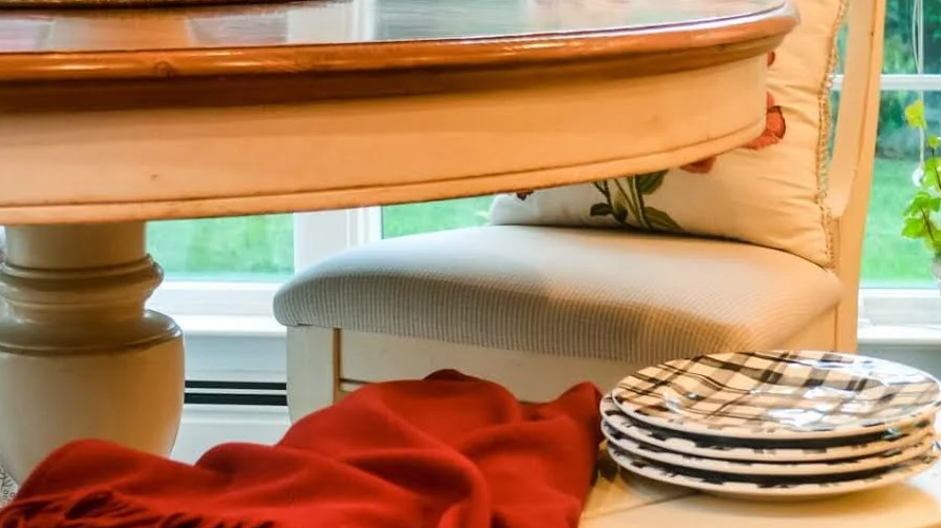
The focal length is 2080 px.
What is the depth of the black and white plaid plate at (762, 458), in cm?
140.0
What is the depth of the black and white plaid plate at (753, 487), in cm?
139.2
